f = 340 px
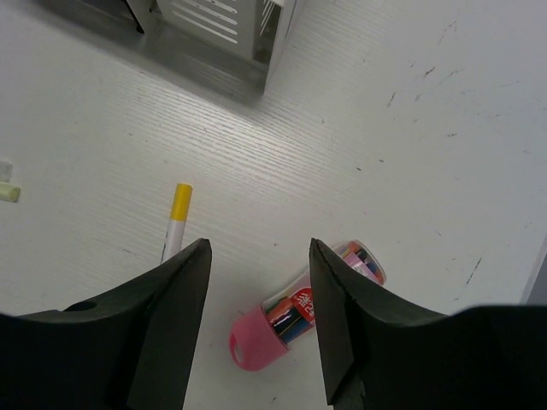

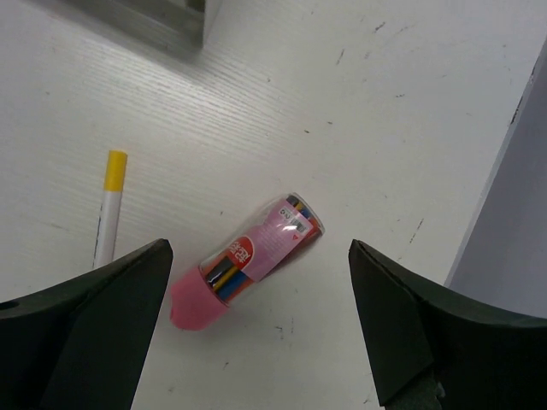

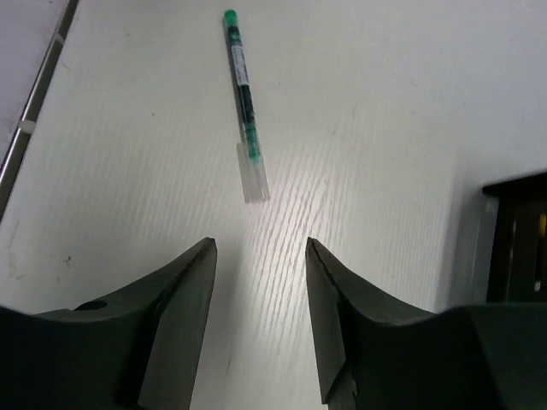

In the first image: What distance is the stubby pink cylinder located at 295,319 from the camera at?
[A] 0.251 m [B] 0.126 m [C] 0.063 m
A

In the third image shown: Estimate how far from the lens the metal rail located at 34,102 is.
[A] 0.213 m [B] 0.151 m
A

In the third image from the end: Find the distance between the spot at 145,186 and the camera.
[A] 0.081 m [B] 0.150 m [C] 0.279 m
C

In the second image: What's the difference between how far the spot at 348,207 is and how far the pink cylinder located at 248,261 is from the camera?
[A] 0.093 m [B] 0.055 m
B

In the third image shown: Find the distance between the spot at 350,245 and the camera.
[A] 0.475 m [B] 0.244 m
B

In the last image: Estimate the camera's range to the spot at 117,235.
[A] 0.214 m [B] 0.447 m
A

